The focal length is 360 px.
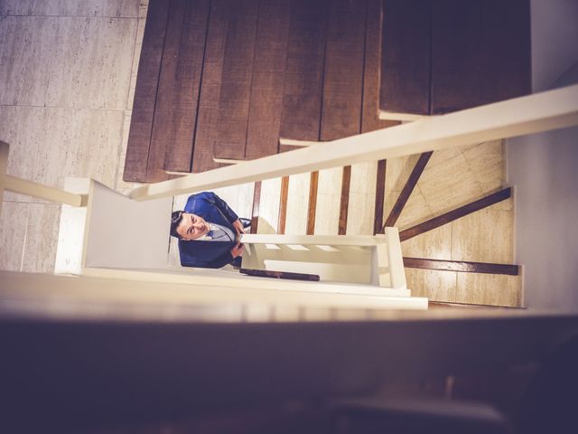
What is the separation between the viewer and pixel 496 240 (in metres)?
3.18

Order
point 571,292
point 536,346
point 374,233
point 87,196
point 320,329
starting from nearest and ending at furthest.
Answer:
point 320,329
point 536,346
point 87,196
point 571,292
point 374,233

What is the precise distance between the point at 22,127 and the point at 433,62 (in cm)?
402

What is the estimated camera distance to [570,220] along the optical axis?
235cm

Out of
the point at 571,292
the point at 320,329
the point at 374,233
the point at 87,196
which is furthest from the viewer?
the point at 374,233

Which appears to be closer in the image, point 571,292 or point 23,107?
point 571,292

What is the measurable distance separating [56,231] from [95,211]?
8.72 feet

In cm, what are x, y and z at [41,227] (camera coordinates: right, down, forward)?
(-239, 10, 345)

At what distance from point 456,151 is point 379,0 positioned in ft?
7.99

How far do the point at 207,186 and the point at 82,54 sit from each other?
137 inches

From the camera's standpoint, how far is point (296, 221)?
338 cm

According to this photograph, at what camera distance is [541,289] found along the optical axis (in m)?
2.64

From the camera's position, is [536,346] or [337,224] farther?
[337,224]

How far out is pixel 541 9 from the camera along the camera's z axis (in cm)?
240

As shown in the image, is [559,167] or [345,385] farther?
[559,167]

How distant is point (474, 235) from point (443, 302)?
2.16 feet

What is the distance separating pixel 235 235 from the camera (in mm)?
3447

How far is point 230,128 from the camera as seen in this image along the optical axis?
136 cm

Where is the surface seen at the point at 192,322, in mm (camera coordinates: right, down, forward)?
(-64, 70, 237)

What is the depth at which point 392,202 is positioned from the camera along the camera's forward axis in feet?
11.1

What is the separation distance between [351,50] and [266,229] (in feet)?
7.39

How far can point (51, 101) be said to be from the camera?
3562 millimetres

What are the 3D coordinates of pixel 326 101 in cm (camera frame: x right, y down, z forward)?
(13, -39, 122)
